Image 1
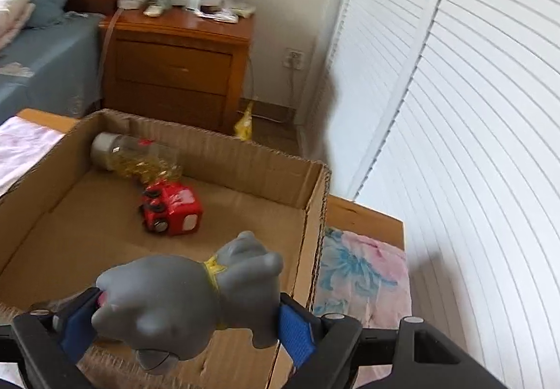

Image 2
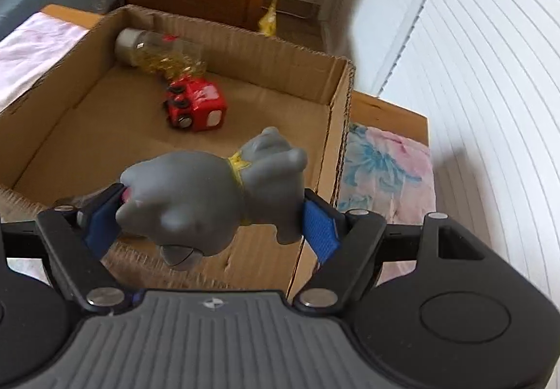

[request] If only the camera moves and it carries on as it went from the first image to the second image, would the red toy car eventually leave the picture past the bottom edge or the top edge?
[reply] The top edge
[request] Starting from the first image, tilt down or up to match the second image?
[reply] Down
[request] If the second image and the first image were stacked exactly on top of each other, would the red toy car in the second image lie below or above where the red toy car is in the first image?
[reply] Above
